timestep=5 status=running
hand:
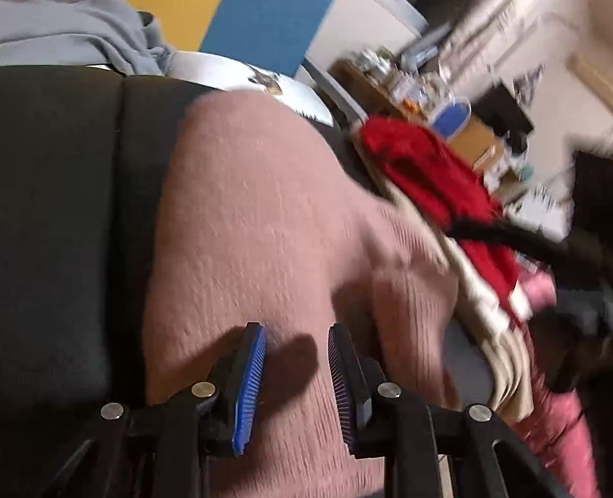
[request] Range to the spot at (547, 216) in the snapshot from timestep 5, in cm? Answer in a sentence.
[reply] The estimated depth of the spot at (547, 216) in the snapshot from timestep 5 from the camera is 224.1 centimetres.
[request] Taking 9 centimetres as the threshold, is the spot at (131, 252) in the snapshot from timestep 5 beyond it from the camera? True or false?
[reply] True.
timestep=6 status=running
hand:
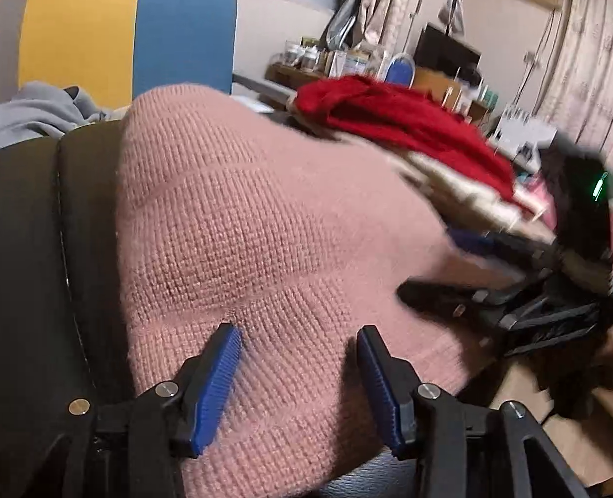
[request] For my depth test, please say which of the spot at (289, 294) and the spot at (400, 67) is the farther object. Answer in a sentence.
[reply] Of the spot at (289, 294) and the spot at (400, 67), the camera is farther from the spot at (400, 67).
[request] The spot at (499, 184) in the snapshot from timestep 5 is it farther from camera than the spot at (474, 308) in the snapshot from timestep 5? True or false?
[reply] True.
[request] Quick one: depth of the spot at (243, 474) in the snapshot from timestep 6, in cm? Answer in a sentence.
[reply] Measured from the camera, the spot at (243, 474) in the snapshot from timestep 6 is 6.7 centimetres away.
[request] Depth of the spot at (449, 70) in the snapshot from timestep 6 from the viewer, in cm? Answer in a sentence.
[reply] The spot at (449, 70) in the snapshot from timestep 6 has a depth from the camera of 210.8 centimetres.
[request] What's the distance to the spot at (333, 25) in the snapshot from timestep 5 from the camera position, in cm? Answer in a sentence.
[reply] The camera sees the spot at (333, 25) in the snapshot from timestep 5 at a depth of 112.3 centimetres.
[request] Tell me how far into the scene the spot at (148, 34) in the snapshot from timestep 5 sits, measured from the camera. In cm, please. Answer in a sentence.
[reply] The distance from the camera to the spot at (148, 34) in the snapshot from timestep 5 is 54.8 centimetres.
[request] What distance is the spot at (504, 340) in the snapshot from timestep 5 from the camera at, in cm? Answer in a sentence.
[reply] Along the camera's viewing axis, the spot at (504, 340) in the snapshot from timestep 5 is 37.9 centimetres out.
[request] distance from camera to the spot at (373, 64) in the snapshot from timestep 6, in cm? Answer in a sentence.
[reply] The spot at (373, 64) in the snapshot from timestep 6 lies at roughly 136.4 centimetres from the camera.
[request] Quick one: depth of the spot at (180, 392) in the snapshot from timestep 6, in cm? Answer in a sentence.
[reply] In camera coordinates, the spot at (180, 392) in the snapshot from timestep 6 has a depth of 7.0 centimetres.
